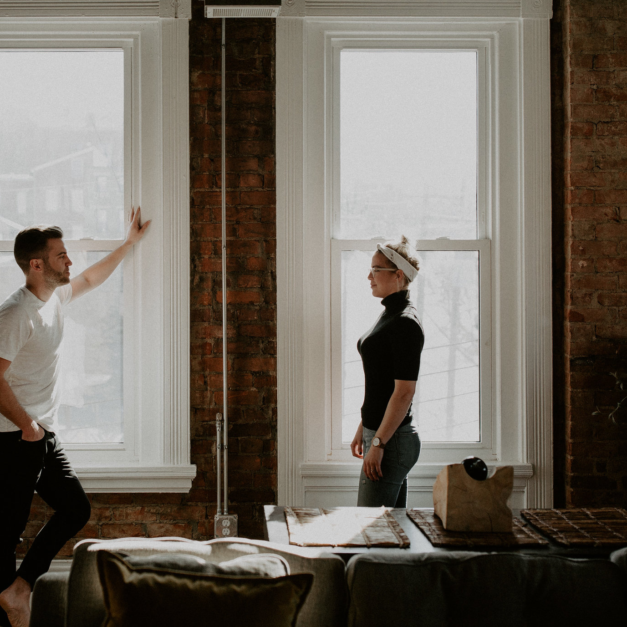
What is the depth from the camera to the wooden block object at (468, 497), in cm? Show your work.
Edges: (432, 494), (511, 493)
True span across the view ≈ 25.5 cm
Span in pixels = √((511 - 432)² + (494 - 493)²) = 79 px
Focal length ≈ 730 px
Distance from the camera = focal length · true span / span in pixels = 730 · 25.5 / 79 = 235.6 cm
